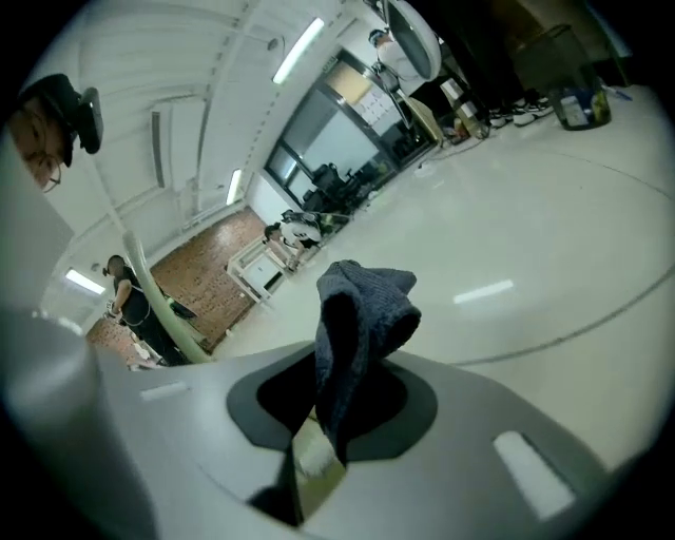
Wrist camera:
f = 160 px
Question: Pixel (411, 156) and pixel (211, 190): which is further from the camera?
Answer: The farther one is pixel (211, 190).

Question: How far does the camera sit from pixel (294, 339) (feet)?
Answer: 1.5 feet or so.

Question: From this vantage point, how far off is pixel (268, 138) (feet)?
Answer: It's 10.5 feet away.

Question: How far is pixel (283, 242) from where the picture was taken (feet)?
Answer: Depth: 6.4 feet.

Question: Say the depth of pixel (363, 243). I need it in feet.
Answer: 2.5 feet from the camera.

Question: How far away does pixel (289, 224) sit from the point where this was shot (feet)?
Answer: 6.2 feet from the camera.

